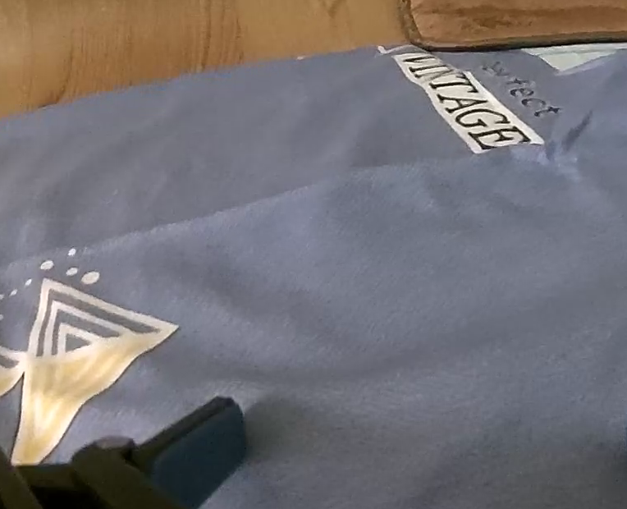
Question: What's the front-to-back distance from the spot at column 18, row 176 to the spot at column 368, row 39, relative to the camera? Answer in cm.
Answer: 16.4 centimeters

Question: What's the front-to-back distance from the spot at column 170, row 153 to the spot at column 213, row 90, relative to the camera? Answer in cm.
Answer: 7.6 centimeters

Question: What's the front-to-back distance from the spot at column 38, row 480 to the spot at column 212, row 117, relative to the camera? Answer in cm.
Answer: 26.2 centimeters

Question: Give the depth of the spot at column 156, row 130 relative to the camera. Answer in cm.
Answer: 34.6 centimeters

